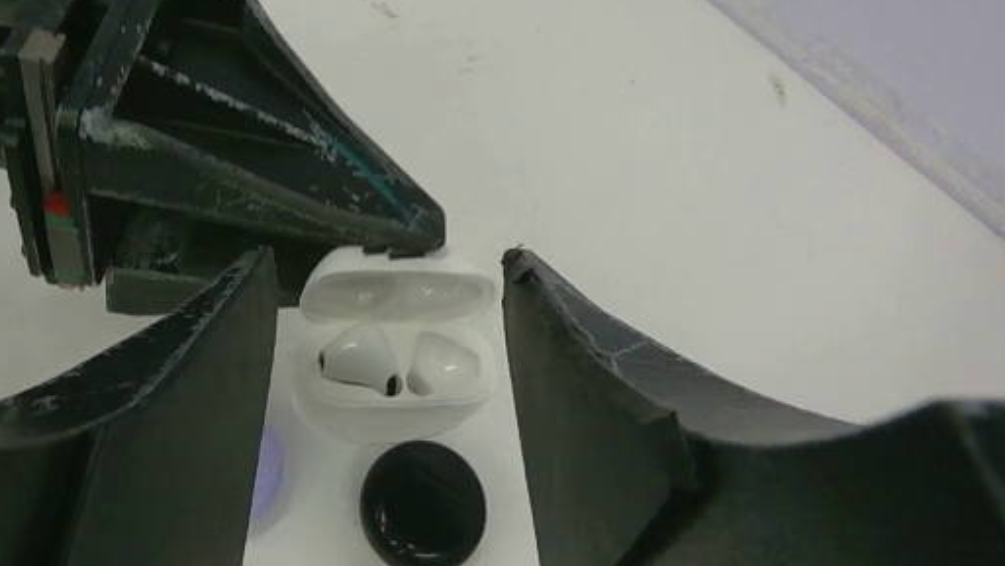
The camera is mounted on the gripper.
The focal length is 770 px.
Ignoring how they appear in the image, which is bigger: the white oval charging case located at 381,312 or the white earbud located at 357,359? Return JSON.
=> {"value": "white oval charging case"}
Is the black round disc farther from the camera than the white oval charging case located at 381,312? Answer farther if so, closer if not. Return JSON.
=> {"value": "farther"}
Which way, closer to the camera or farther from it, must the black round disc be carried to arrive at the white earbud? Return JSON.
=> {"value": "closer"}
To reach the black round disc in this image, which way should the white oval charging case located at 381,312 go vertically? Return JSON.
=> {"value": "down"}
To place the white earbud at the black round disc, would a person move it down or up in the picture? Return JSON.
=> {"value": "down"}
